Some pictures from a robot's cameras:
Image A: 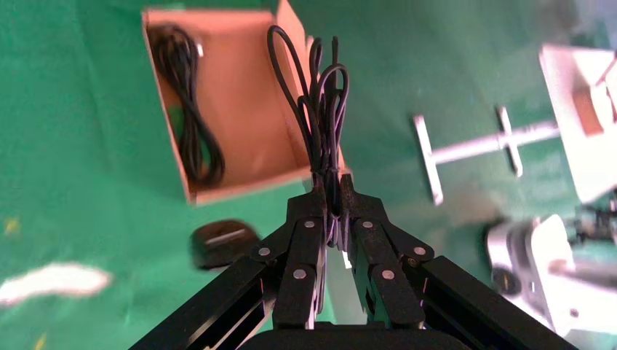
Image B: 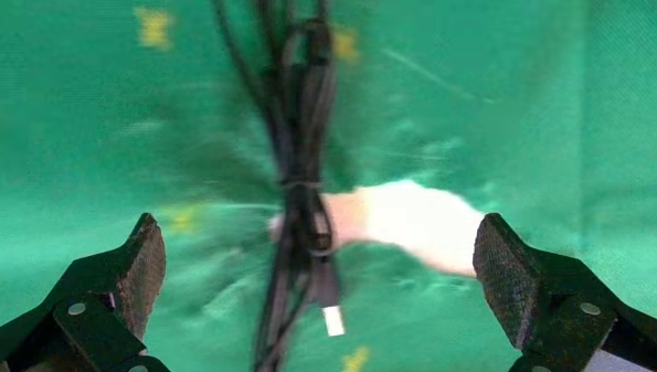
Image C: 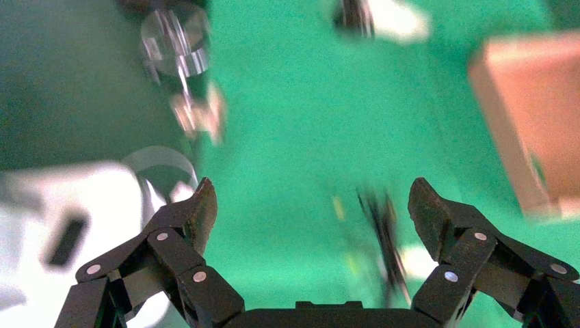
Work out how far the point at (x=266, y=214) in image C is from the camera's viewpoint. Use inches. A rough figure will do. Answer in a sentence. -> The point at (x=266, y=214) in image C lies at roughly 14 inches from the camera.
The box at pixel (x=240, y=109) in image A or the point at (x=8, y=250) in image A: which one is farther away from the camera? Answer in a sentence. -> Between the box at pixel (x=240, y=109) in image A and the point at (x=8, y=250) in image A, the one lying at greater depth is the box at pixel (x=240, y=109) in image A.
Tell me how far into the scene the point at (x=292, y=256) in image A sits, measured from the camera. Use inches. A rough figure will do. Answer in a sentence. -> Along the camera's viewing axis, the point at (x=292, y=256) in image A is 4 inches out.
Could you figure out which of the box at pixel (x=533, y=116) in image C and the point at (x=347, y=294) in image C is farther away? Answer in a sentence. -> Checking the box at pixel (x=533, y=116) in image C against the point at (x=347, y=294) in image C, the farther from the camera turns out to be the box at pixel (x=533, y=116) in image C.
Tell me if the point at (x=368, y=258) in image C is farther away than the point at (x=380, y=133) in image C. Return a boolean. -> false
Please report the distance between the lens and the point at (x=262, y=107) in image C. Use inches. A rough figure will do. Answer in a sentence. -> The point at (x=262, y=107) in image C appears at a camera distance of 16 inches.
